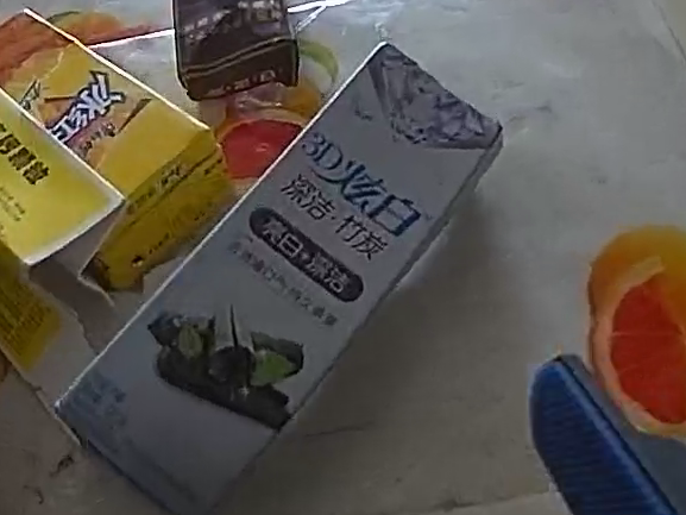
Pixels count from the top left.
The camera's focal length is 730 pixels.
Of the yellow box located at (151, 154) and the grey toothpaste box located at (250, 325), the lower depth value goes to the grey toothpaste box.
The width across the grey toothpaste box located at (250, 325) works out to 4.6 centimetres.
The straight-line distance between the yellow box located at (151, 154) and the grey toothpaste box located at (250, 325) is 7.7 centimetres.
